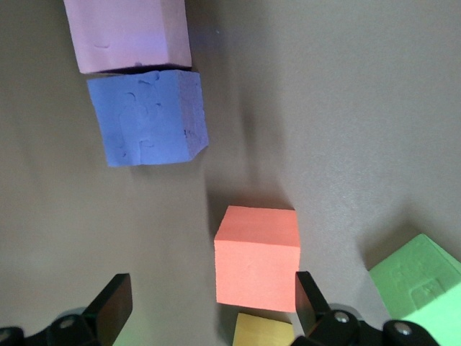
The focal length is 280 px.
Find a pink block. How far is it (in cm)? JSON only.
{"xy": [256, 239], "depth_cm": 20.3}
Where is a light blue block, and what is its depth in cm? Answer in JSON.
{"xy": [149, 113], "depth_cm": 17.9}
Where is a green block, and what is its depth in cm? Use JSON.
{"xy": [416, 280], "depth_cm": 21.0}
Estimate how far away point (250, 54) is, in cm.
21.5
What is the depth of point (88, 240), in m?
0.29
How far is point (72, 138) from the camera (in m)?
0.26
